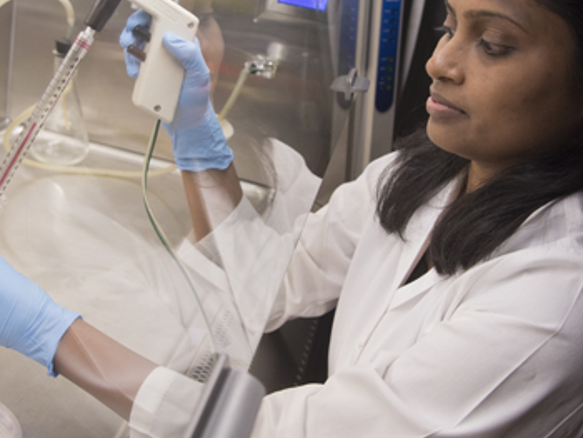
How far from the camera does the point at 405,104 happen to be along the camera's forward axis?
2.16m

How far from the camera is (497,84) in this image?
868 millimetres

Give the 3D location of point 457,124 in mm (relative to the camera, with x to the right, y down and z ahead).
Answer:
(232, -134, 930)

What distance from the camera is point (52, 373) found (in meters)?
0.79

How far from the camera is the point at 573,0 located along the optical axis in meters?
0.82

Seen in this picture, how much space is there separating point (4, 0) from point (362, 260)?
32.8 inches

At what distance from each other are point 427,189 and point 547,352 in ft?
1.50

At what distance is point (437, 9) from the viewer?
198cm

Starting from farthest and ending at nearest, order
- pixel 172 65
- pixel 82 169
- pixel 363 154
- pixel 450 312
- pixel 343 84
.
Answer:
pixel 363 154
pixel 343 84
pixel 82 169
pixel 450 312
pixel 172 65

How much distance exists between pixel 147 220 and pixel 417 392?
0.37 m

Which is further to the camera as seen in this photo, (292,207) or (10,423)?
(292,207)

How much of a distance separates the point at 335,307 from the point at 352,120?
65 cm

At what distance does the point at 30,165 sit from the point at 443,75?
2.23 feet

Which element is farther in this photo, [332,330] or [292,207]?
[332,330]

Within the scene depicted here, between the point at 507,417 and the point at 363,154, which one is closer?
the point at 507,417

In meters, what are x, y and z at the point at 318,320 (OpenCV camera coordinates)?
(0.05, 0.19, 1.24)

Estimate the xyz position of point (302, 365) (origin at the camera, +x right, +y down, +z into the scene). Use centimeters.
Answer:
(2, 22, 99)

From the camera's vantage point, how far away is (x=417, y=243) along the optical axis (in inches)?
42.9

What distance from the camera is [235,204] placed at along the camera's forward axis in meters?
0.74

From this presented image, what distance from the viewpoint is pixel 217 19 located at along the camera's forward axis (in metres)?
0.89

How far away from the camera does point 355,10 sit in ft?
5.17

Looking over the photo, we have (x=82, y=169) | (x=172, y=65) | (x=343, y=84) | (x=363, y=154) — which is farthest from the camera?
(x=363, y=154)

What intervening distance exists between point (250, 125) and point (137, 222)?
0.72 ft
